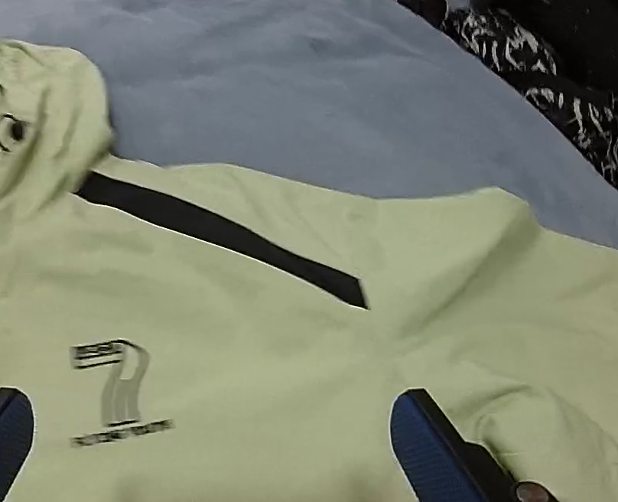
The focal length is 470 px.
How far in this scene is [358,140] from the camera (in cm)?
38.2

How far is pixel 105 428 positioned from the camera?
20.2 cm

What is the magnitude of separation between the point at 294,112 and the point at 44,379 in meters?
0.29

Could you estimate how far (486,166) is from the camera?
0.38 m

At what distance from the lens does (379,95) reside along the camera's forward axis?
17.22 inches

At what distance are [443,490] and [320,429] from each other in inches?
5.23

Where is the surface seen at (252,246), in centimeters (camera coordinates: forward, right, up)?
(28.0, -3.3, 0.3)

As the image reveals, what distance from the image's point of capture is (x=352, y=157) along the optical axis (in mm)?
365

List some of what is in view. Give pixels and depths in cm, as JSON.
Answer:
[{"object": "light green hooded jacket", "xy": [225, 360], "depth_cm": 23.4}, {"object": "blue-grey bed", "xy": [209, 15], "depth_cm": 52.1}]

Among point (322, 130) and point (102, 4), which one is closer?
point (322, 130)

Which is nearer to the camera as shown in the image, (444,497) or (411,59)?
(444,497)

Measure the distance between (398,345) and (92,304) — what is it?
0.17 m

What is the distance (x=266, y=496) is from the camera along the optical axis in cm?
18.9

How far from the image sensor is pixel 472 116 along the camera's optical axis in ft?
1.43

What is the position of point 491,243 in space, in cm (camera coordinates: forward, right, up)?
(27.8, 11.4, 0.5)

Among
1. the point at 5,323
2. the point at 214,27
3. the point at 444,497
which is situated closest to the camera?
the point at 444,497

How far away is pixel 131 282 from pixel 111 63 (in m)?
0.29

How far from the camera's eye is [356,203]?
32.5cm
